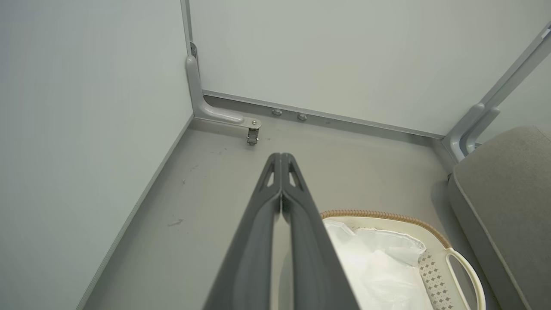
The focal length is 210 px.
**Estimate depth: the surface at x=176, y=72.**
478 millimeters

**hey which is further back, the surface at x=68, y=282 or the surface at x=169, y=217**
The surface at x=169, y=217

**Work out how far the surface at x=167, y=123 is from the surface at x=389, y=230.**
549 millimeters

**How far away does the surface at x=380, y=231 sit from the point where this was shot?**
440 millimeters

